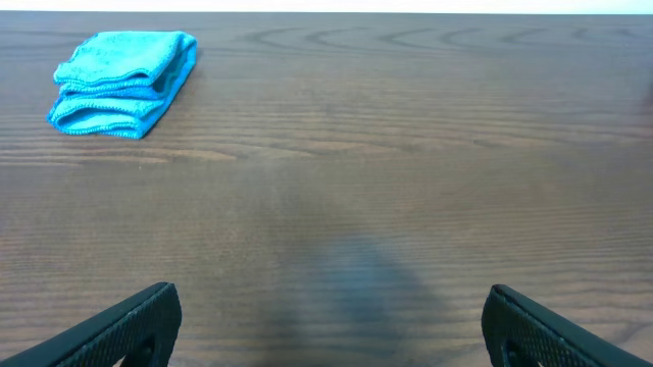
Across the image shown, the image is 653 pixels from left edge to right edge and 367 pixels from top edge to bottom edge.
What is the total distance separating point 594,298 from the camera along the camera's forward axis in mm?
235

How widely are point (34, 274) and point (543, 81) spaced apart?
56.6cm

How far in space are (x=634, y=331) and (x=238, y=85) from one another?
41.9cm

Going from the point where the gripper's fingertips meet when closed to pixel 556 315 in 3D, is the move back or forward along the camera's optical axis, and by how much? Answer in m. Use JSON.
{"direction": "back", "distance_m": 0.022}

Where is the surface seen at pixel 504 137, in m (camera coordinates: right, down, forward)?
(0.187, -0.050, 0.352)

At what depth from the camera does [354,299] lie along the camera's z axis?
227 mm

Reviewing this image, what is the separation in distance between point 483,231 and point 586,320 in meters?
0.087

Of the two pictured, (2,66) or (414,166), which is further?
(2,66)

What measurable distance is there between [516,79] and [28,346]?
54.3 cm

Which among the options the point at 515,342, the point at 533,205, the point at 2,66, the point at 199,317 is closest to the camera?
the point at 515,342

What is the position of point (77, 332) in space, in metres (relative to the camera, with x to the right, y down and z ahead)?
(-0.049, 0.029, 0.063)

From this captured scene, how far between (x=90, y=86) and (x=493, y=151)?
15.54 inches

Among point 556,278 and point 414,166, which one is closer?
point 556,278

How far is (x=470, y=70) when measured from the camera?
0.442m

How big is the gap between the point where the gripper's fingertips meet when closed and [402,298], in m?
0.150

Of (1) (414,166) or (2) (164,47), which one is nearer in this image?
(1) (414,166)

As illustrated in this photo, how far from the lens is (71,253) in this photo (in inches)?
9.40

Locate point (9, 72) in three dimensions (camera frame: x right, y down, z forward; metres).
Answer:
(-0.379, -0.132, 0.389)

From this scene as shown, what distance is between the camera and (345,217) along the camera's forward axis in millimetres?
272

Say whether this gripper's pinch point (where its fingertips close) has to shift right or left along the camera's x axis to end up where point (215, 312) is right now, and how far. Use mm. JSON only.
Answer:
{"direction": "left", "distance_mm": 74}

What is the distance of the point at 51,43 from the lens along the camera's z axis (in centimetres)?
44.0

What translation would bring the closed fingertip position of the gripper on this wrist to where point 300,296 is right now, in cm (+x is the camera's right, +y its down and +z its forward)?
(-1.9, 4.3, 13.1)

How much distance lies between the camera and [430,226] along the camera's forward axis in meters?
0.270

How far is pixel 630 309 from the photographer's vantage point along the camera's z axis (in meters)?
0.231

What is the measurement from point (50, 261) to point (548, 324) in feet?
0.974

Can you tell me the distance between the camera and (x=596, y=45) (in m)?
0.515

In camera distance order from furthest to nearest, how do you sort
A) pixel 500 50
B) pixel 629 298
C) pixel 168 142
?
pixel 500 50 → pixel 168 142 → pixel 629 298
